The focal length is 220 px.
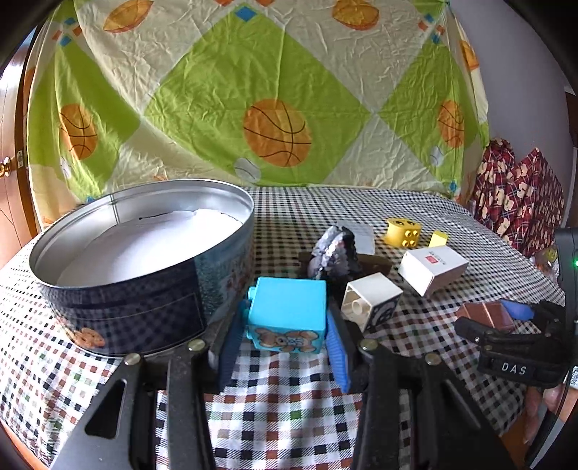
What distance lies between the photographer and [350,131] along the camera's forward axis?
465 mm

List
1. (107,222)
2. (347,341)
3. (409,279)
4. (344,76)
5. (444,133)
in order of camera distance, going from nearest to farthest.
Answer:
(347,341)
(409,279)
(107,222)
(344,76)
(444,133)

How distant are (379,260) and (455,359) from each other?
131 millimetres

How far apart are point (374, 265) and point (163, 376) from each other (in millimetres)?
207

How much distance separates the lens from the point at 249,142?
447 millimetres

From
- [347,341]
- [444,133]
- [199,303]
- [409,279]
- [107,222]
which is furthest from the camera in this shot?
[444,133]

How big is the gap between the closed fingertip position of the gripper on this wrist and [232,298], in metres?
0.062

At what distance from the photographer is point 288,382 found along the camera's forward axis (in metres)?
0.122

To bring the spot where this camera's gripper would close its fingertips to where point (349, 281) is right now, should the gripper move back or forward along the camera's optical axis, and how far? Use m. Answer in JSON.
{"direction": "forward", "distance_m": 0.048}

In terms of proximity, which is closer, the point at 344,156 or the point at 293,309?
the point at 293,309

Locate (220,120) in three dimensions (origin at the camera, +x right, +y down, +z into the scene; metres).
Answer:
(-0.134, -0.272, 0.404)

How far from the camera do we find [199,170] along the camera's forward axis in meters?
0.475

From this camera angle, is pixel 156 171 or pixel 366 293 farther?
pixel 156 171

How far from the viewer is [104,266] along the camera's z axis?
203mm

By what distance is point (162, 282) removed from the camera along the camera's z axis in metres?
0.114

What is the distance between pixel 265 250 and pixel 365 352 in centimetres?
20.6

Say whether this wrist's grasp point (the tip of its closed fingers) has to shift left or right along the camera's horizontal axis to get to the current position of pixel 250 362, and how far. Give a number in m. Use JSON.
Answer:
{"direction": "left", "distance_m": 0.022}

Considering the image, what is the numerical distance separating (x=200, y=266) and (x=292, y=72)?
0.463 m

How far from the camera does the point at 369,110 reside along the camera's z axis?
1.437 ft

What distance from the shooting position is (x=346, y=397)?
4.44 inches

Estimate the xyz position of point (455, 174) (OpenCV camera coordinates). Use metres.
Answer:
(0.561, -0.237, 0.527)

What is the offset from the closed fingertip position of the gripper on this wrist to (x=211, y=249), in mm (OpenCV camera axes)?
(-45, -33, 5)

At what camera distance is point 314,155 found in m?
0.488

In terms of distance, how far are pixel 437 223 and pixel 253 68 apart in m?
0.519

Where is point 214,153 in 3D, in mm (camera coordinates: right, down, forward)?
(-156, -213, 455)

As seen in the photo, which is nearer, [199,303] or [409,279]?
[199,303]

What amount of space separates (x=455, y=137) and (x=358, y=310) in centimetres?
69.6
